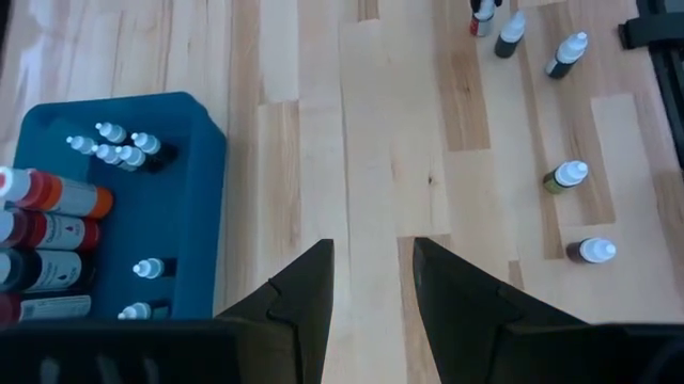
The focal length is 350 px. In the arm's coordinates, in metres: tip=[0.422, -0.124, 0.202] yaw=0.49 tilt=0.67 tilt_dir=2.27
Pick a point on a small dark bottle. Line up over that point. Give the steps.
Small dark bottle: pixel (36, 271)
Going straight down, the gripper lands at: (395, 286)
Error right in the image ≈ -0.300 m
Error up in the image ≈ 0.011 m
Image right, in the arm's axes = (cos(yaw), sin(yaw)) = (cos(0.49), sin(0.49)) = (0.882, 0.471)
Image up, in the arm's axes = (-sin(yaw), cos(yaw)) = (-0.471, 0.882)
Move = error right * image right + error up * image up = -0.300 * (0.882, 0.471) + 0.011 * (-0.471, 0.882) = (-0.270, -0.132) m
Target = tip + move = (0.422, -0.124) + (-0.270, -0.132) = (0.152, -0.256) m
Length of the move = sqrt((-0.270)^2 + (-0.132)^2) = 0.301 m
Lined up already (within 0.02 m)? 0.301 >= 0.02, so no
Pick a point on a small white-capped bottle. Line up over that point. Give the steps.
Small white-capped bottle: pixel (81, 143)
Going straight down, the gripper lands at: (395, 286)
Error right in the image ≈ -0.300 m
Error up in the image ≈ 0.137 m
Image right, in the arm's axes = (cos(yaw), sin(yaw)) = (cos(0.49), sin(0.49)) = (0.882, 0.471)
Image up, in the arm's axes = (-sin(yaw), cos(yaw)) = (-0.471, 0.882)
Move = error right * image right + error up * image up = -0.300 * (0.882, 0.471) + 0.137 * (-0.471, 0.882) = (-0.329, -0.020) m
Target = tip + move = (0.422, -0.124) + (-0.329, -0.020) = (0.093, -0.144) m
Length of the move = sqrt((-0.329)^2 + (-0.020)^2) = 0.330 m
Lined up already (within 0.02 m)? 0.330 >= 0.02, so no
